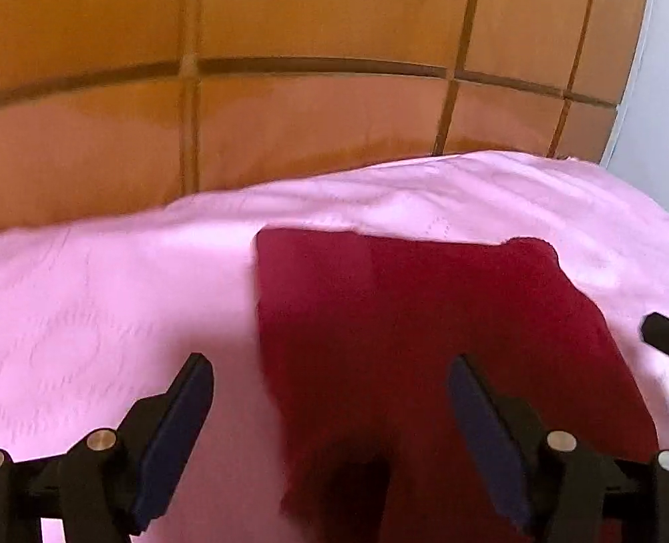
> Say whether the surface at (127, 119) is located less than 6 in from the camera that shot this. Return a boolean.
false
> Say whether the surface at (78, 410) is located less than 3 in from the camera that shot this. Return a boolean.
false
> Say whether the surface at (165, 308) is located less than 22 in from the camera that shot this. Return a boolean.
true
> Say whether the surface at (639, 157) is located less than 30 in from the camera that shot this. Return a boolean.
false
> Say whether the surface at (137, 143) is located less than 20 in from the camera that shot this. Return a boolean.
true
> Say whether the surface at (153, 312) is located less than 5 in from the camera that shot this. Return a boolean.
false
